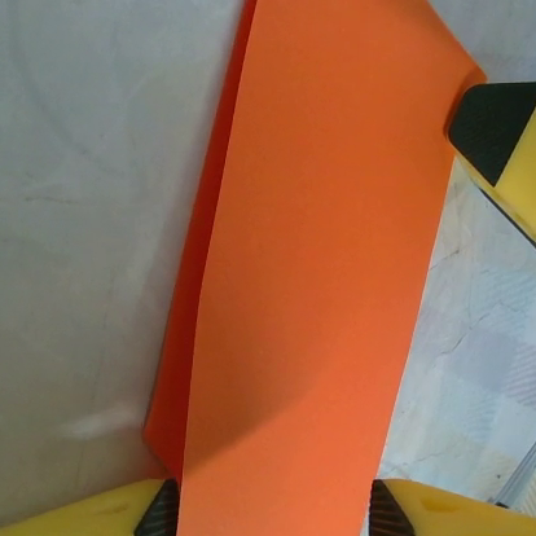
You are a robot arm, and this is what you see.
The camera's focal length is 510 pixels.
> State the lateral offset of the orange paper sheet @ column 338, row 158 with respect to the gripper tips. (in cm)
right 1.4
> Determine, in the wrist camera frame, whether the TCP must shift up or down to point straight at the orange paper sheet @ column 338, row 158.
up
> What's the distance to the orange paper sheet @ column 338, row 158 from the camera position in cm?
10.5
